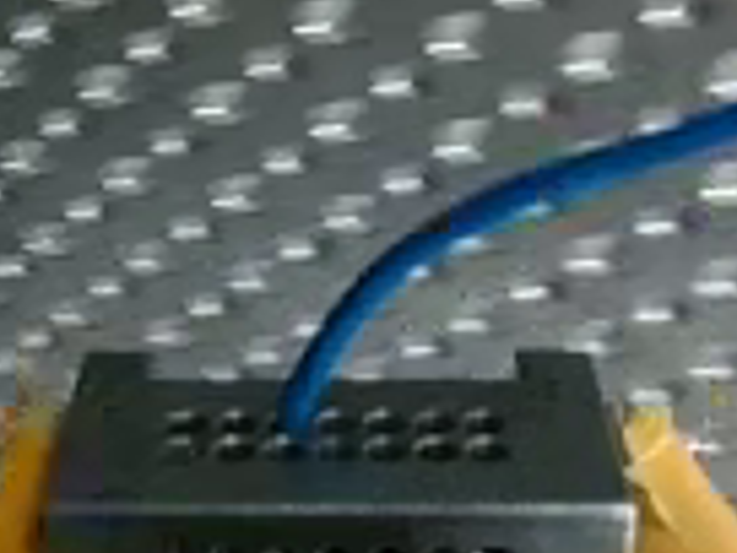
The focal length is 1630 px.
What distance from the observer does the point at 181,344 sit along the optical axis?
12.18 inches

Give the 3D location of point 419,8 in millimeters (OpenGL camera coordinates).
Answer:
(7, 38, -232)

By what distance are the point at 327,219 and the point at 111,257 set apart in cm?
4.8

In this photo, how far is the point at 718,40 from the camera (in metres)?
0.22

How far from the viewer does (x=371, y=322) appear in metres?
0.29

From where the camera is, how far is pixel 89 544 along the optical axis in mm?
115

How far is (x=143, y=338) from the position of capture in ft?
1.02

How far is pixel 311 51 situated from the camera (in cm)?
24.5

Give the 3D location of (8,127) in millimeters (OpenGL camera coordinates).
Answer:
(-62, 26, -278)

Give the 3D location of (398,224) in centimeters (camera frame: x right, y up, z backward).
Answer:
(0.5, 0.8, -26.6)

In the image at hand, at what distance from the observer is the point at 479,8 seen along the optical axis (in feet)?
0.75

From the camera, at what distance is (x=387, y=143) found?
254mm

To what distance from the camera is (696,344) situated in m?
0.27
